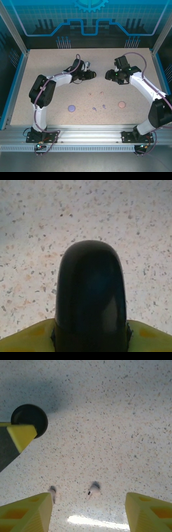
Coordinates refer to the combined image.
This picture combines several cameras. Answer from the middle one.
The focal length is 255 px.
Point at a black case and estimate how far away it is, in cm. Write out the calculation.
Position in the image: (89, 300)
Opposite edges: (55, 317), (126, 317)
Apparent size = 126 − 55 = 71 px
Physical size ≈ 2.0 cm
Depth = focal length × physical size / apparent size = 255 × 2.0 / 71 = 7.2 cm
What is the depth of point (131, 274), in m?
0.221
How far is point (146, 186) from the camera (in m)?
0.251
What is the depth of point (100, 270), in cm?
7.1
